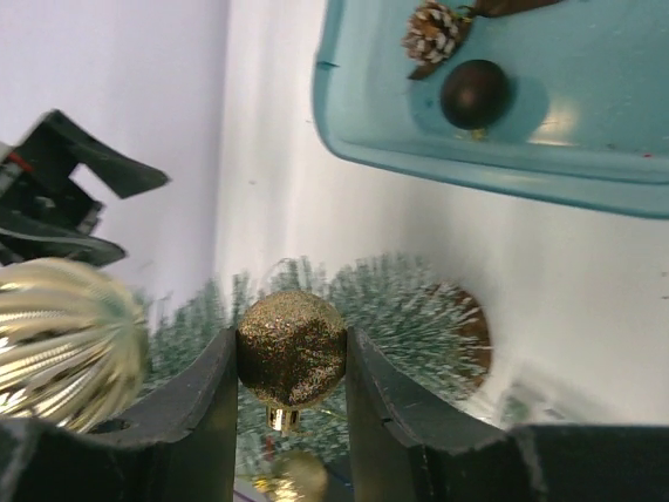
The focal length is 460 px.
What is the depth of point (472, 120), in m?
0.316
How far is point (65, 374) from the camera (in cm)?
15.9
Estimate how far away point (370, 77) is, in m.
0.466
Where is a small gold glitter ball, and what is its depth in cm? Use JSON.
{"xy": [292, 331], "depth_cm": 13.5}
